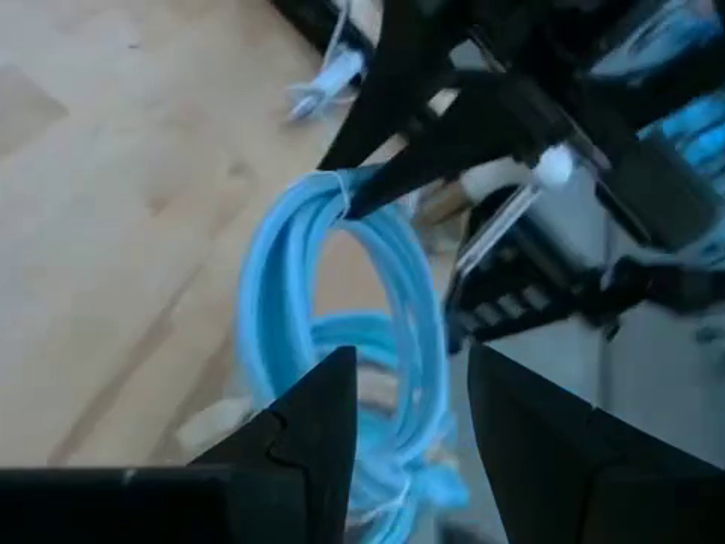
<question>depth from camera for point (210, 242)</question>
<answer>Roughly 39.1 centimeters from the viewpoint.</answer>
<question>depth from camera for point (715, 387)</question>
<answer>Roughly 331.2 centimeters from the viewpoint.</answer>
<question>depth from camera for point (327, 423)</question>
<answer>Roughly 7.1 centimeters from the viewpoint.</answer>
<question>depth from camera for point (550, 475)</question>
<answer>Roughly 6.8 centimeters from the viewpoint.</answer>
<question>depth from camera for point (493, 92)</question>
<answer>Roughly 15.5 centimeters from the viewpoint.</answer>
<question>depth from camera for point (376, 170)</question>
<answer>Roughly 20.0 centimeters from the viewpoint.</answer>
